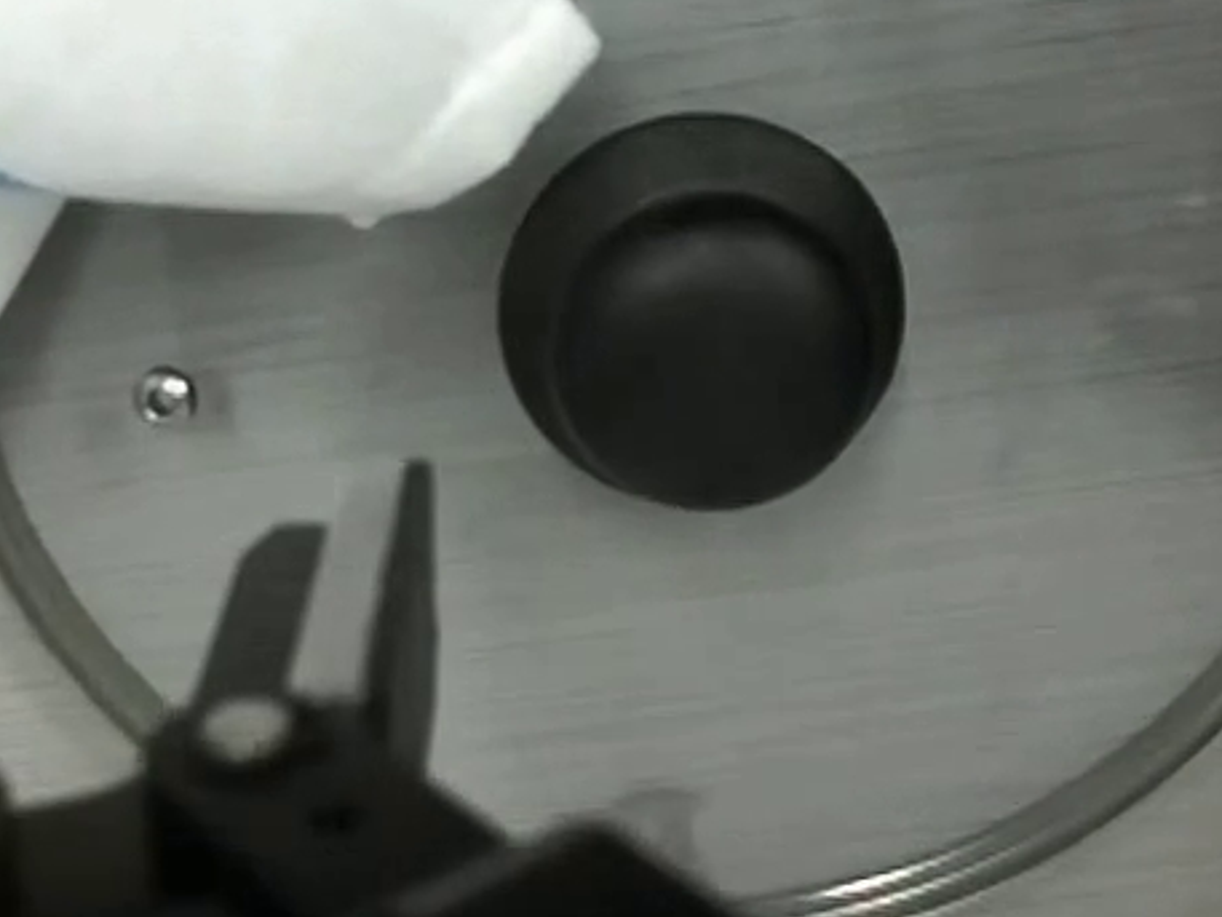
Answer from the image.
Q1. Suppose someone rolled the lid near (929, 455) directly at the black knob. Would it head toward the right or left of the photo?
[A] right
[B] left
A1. B

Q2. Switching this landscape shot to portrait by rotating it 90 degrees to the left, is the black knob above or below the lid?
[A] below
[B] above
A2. A

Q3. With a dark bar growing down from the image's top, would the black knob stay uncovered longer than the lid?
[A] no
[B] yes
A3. A

